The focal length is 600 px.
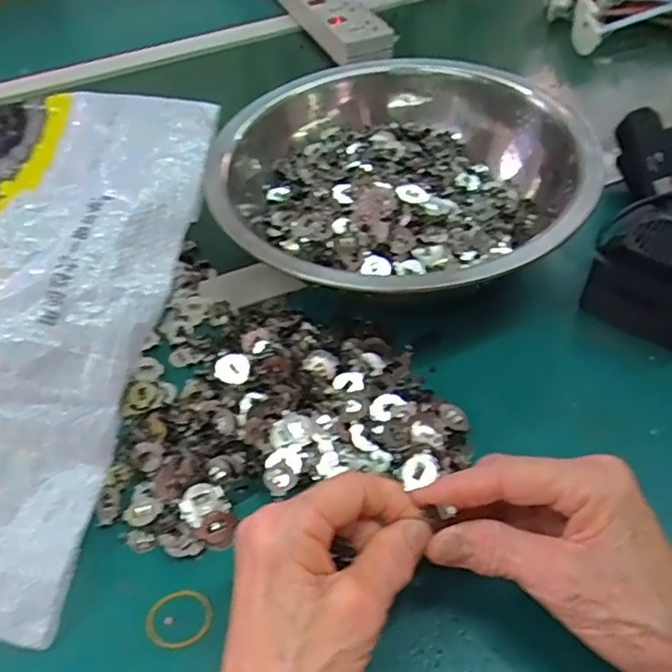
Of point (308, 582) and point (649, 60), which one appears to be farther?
point (649, 60)

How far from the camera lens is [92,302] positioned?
0.303 m

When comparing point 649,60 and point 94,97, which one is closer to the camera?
point 94,97

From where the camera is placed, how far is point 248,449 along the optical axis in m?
0.337

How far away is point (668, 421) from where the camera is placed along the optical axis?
343mm

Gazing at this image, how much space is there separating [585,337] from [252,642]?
0.911 ft

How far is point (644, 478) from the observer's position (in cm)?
33.0

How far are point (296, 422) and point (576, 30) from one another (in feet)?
1.888

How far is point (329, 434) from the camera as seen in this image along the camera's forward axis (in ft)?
1.109

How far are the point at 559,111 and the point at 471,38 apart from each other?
0.439 meters

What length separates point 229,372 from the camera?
37.5 centimetres

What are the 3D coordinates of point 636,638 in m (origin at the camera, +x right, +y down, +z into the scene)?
(0.112, 0.113, 0.222)

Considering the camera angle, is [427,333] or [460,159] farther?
[460,159]

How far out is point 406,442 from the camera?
338 millimetres

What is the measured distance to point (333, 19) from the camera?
67.2 cm

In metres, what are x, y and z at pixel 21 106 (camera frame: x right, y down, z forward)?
(-0.214, -0.156, 0.406)

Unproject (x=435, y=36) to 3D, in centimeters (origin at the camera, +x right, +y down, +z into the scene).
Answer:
(13.8, -41.5, 82.5)

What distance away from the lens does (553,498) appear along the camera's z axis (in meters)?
0.242

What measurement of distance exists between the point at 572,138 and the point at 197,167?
0.834 feet

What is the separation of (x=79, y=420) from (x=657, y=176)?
16.87 inches

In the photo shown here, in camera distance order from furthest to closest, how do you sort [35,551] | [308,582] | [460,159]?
[460,159], [35,551], [308,582]

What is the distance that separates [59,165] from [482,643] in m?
0.351

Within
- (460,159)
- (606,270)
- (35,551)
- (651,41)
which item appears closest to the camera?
(35,551)
